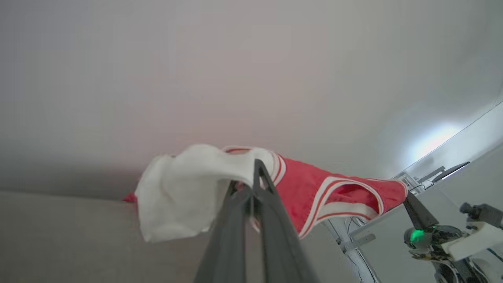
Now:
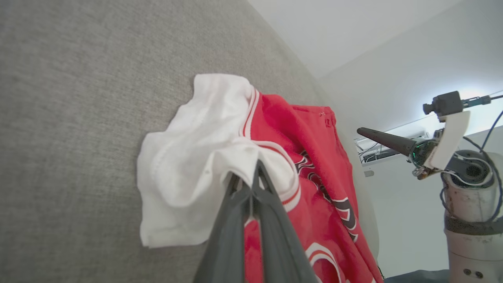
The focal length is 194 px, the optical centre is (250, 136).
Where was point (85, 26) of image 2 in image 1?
out of view
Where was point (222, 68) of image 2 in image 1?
out of view
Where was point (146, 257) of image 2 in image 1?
moved
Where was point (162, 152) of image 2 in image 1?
moved
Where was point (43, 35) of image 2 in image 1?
out of view
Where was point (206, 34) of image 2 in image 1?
out of view
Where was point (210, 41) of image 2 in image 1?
out of view
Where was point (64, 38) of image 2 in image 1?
out of view
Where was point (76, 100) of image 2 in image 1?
out of view
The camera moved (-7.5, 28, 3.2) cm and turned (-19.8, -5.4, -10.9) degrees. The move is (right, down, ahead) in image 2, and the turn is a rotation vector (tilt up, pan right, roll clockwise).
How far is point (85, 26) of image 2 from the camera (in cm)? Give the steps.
Same point in image 1: out of view, so can't triangulate
Estimated depth ≈ 10.4 cm
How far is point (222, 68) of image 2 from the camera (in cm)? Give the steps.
Same point in image 1: out of view, so can't triangulate
Estimated depth ≈ 17.8 cm
